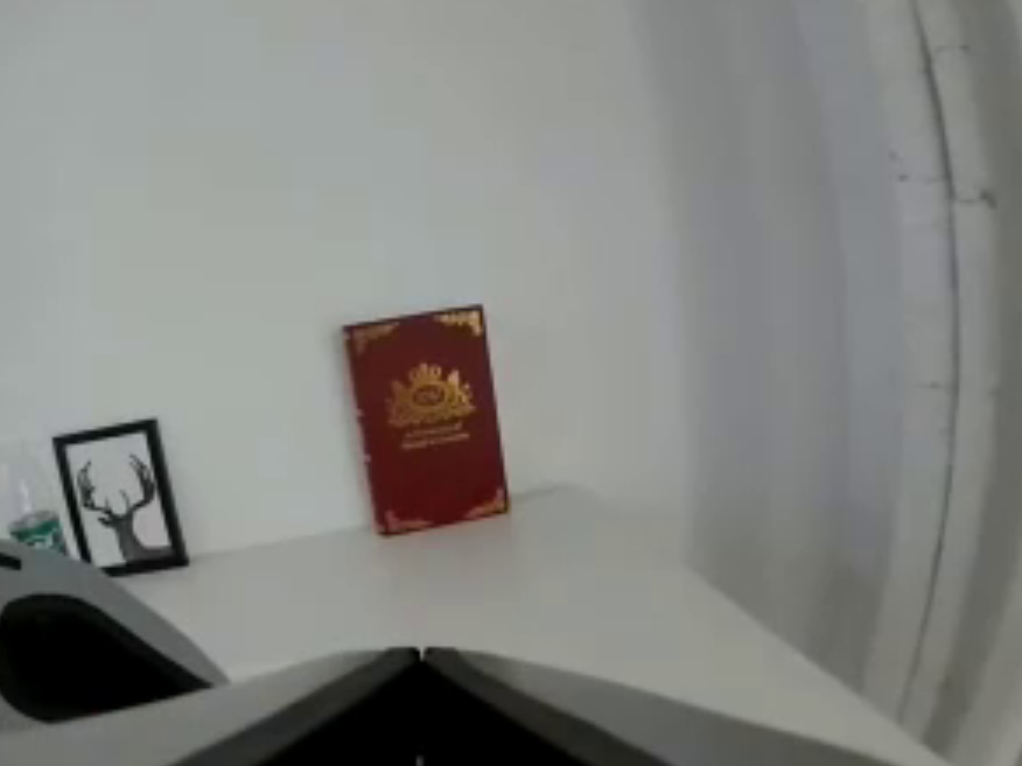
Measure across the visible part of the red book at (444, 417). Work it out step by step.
Real size ≈ 16.9 cm
Edge pixels: (363, 430), (494, 410)
Apparent size = √((494 - 363)² + (430 - 410)²) = 133 px
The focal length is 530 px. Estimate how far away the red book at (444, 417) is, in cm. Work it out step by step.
Depth = focal length · real size / apparent size = 530 · 16.9 / 133 = 67.3 cm
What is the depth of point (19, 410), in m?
0.62
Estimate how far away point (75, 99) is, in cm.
58.0
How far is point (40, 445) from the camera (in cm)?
63.2
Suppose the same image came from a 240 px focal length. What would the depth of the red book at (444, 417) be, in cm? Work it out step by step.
Depth = focal length · real size / apparent size = 240 · 16.9 / 133 = 30.5 cm
